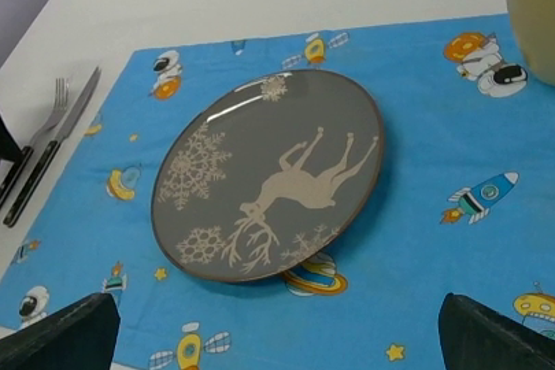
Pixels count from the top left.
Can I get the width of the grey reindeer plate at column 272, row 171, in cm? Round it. ~21 cm.
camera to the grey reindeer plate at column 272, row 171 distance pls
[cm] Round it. ~46 cm.
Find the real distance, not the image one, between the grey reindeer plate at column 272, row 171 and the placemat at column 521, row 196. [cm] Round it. ~20 cm.
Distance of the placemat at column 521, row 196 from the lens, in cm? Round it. ~36 cm.
